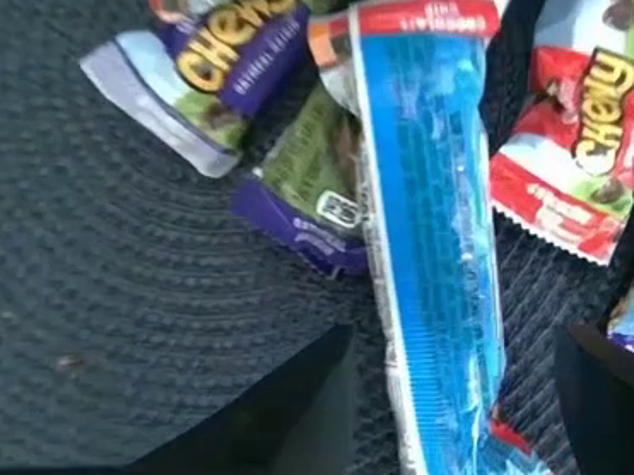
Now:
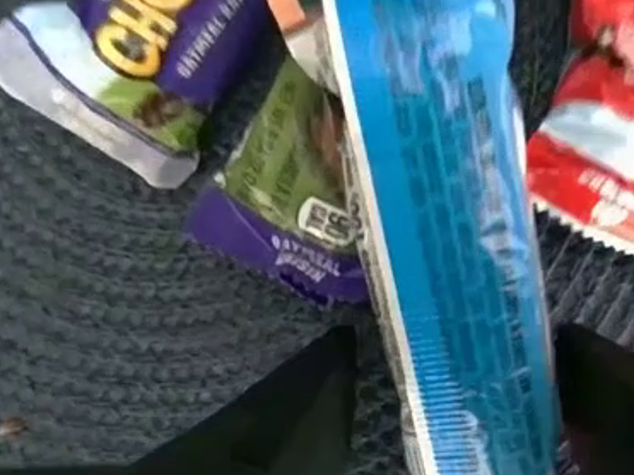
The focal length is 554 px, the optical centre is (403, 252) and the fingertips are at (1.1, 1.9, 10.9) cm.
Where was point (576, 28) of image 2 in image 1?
[533, 79]
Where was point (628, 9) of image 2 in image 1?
[569, 69]
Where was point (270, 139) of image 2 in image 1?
[301, 144]
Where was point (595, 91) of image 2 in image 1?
[541, 127]
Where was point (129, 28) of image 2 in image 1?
[203, 55]
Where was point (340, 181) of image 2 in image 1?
[352, 179]
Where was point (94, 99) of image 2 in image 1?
[171, 106]
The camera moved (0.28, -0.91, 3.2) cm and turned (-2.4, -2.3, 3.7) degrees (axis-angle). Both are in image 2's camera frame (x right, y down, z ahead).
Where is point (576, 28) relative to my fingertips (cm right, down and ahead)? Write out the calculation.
Same point in image 1: (533, 79)
Lens distortion: small
Without the rotation = (533, 79) rotated by (2.4, 2.3, -3.7) degrees = (546, 42)
Parallax in x = 546 - 576 = -30 px
Pixels from centre = 546 - 403 = 143 px
Depth = (focal length * move right - pixels from centre * move ahead) / parallax = (554 * 0.28 - 143 * 3.2) / (-30) = (155.12 - 457.6) / (-30) = -302.48 / (-30) = 10.1 cm
Right of the camera = (x - centre x) * depth / focal length = (576 - 403) * 10.1 / 554 = 3.2 cm
Down from the camera = (y - centre y) * depth / focal length = (28 - 252) * 10.1 / 554 = -4.1 cm
From the fingertips = (right, down, depth) - fingertips = (3.2, -4.1, 10.1) - (1.1, 1.9, 10.9) = (2.1, -6.0, -0.8) cm
Between the fingers? no
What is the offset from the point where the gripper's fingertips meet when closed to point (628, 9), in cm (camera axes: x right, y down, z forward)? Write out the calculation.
Same point in image 1: (569, 69)
Lens distortion: small
Without the rotation = (569, 69) rotated by (2.4, 2.3, -3.7) degrees = (583, 29)
Parallax in x = 583 - 628 = -45 px
Pixels from centre = 583 - 403 = 180 px
Depth = (focal length * move right - pixels from centre * move ahead) / parallax = (554 * 0.28 - 180 * 3.2) / (-45) = (155.12 - 576) / (-45) = -420.88 / (-45) = 9.4 cm
Right of the camera = (x - centre x) * depth / focal length = (628 - 403) * 9.4 / 554 = 3.8 cm
Down from the camera = (y - centre y) * depth / focal length = (9 - 252) * 9.4 / 554 = -4.1 cm
From the fingertips = (right, down, depth) - fingertips = (3.8, -4.1, 9.4) - (1.1, 1.9, 10.9) = (2.7, -6.0, -1.5) cm
Between the fingers? no
